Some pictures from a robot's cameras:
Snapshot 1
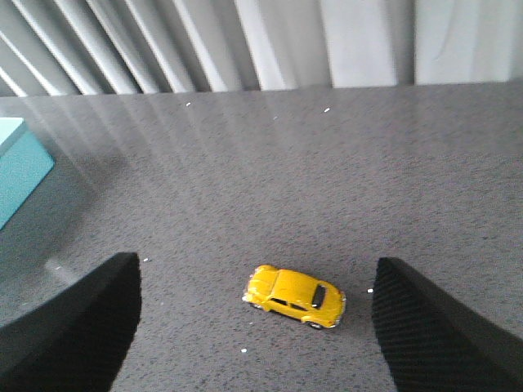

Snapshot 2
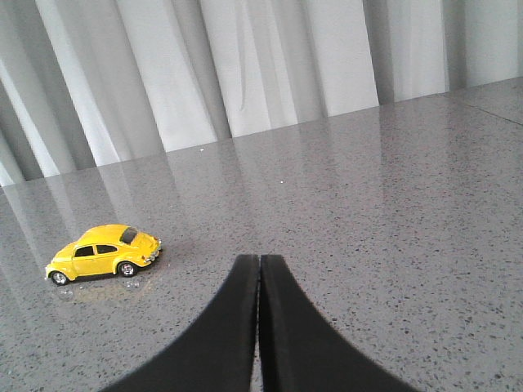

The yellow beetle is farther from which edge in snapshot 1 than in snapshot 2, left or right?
left

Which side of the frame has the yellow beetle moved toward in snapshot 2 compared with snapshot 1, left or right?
left

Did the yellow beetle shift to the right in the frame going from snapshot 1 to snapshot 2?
no

